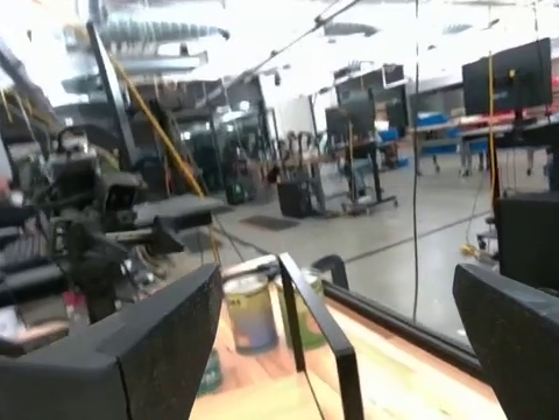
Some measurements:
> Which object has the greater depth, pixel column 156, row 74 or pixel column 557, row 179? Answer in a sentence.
Comparing pixel column 156, row 74 with pixel column 557, row 179, the object at greater depth is pixel column 156, row 74.
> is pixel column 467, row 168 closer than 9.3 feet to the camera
No
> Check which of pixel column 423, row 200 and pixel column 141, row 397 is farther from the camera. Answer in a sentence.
Of pixel column 423, row 200 and pixel column 141, row 397, the one sitting further away is pixel column 423, row 200.
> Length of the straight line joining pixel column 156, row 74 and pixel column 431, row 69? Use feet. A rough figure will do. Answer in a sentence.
The real-world distance between pixel column 156, row 74 and pixel column 431, row 69 is approximately 11 feet.
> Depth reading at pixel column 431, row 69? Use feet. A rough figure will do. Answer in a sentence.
By my estimate, pixel column 431, row 69 is 15 feet from the camera.
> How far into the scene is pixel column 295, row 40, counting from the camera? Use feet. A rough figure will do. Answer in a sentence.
Seen from the camera, pixel column 295, row 40 lies at a depth of 16 feet.
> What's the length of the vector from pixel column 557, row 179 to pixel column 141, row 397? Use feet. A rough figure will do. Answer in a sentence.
From pixel column 557, row 179 to pixel column 141, row 397 it is 9 feet.
